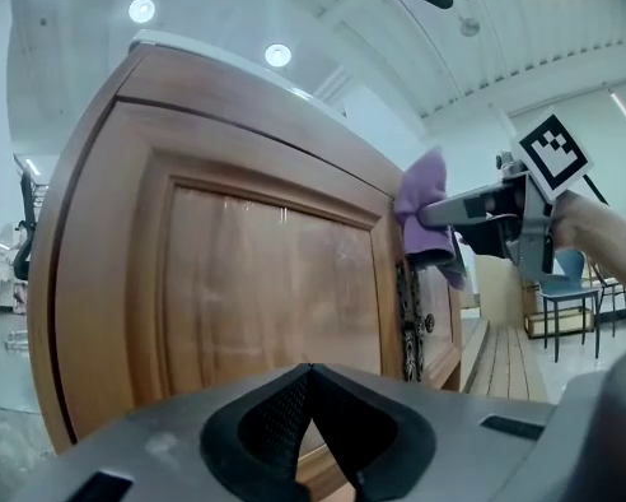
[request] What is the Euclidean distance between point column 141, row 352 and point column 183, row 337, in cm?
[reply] About 2.1 cm
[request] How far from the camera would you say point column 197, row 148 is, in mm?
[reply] About 98 mm
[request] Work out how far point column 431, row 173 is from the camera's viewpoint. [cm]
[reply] About 19.5 cm
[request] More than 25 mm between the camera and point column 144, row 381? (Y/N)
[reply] Y
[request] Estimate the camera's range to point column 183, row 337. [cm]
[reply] About 7.7 cm
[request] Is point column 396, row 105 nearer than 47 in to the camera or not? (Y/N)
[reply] N
